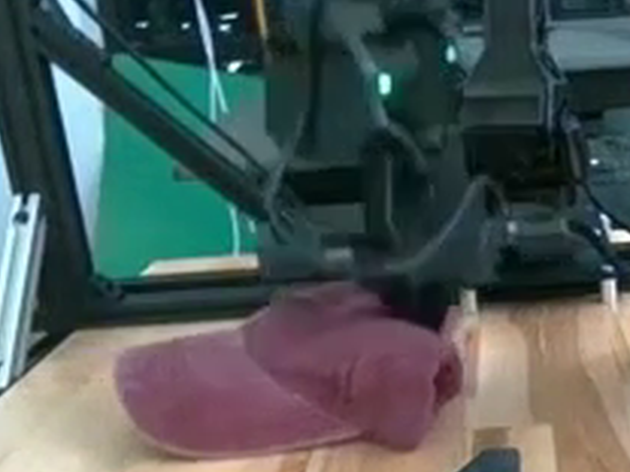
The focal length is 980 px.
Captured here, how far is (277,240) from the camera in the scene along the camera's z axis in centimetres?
55.6

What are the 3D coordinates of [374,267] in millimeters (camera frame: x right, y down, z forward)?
(33, 17, 538)

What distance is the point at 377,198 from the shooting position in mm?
514

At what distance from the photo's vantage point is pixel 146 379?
0.585 meters

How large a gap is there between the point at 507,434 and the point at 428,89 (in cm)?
19.2

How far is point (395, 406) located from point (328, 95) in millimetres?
167

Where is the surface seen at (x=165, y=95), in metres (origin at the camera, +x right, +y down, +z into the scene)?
(-0.105, -0.103, 0.793)

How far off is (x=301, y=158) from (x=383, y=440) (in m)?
0.158

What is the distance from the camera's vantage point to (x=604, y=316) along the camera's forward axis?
681mm

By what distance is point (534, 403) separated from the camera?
0.563 meters

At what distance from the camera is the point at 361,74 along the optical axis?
0.489 m

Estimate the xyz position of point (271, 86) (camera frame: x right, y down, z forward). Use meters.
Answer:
(-0.018, -0.074, 0.517)

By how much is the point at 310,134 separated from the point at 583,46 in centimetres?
80.0

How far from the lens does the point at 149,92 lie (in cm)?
78.0

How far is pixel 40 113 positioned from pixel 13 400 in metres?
0.209

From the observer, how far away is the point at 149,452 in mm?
579

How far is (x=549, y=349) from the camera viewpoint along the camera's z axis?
0.635 meters
